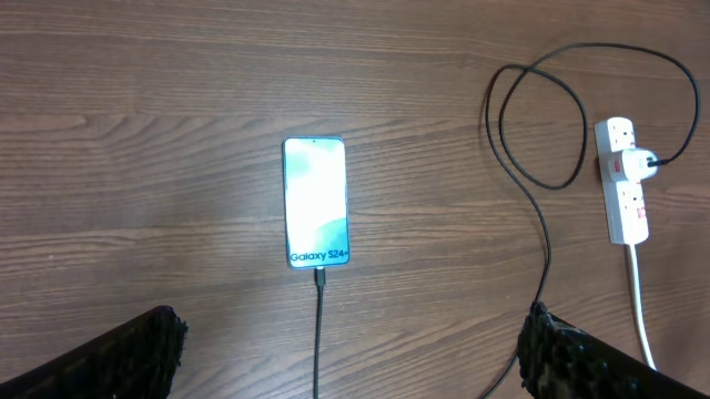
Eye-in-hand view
(1) How far away along the pointing direction is the smartphone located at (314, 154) from the gripper fingertips? Measure in inches. Return JSON.
Solution: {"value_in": 14.0}
(2) Horizontally speaking, is the smartphone right of the tool tip? Return JSON.
Solution: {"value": false}
